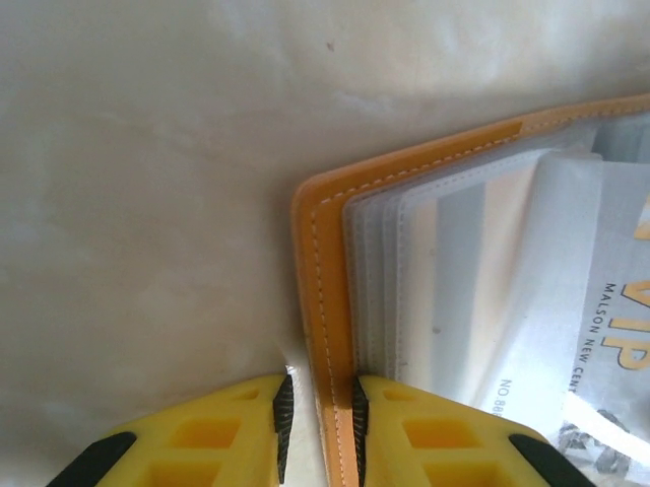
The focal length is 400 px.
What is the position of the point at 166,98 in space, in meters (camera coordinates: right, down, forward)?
(-0.022, -0.022, 0.059)

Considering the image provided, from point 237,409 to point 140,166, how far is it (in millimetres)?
45

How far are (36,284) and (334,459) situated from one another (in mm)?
78

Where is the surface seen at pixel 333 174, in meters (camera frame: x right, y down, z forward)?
(0.003, -0.014, 0.074)

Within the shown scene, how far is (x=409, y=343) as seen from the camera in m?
0.085

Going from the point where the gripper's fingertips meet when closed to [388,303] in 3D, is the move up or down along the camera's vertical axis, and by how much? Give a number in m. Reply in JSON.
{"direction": "up", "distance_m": 0.023}

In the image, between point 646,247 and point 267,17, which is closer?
point 267,17

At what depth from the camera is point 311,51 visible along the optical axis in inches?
2.57

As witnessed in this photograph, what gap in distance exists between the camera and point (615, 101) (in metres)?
0.100

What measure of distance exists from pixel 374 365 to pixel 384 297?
1.7 centimetres

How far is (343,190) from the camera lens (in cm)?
7.5

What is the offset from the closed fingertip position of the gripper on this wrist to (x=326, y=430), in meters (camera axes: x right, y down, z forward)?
(0.001, 0.010, 0.002)

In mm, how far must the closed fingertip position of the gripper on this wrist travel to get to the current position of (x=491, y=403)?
50

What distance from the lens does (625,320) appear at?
110mm

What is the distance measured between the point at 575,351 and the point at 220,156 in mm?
112

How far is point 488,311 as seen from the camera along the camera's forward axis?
96mm

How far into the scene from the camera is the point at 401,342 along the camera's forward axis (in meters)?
0.084

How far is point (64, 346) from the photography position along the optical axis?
0.217 feet

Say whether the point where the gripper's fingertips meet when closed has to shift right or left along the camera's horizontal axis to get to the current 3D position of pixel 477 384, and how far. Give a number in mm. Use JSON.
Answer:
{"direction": "right", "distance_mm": 41}

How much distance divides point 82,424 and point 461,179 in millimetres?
86

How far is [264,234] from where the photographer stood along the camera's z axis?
75mm

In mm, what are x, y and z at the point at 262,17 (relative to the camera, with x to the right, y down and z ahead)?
(-8, -35, 60)

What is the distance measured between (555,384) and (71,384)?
0.408 ft

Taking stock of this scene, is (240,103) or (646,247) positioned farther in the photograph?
(646,247)

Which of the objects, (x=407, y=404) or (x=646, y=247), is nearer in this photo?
(x=407, y=404)
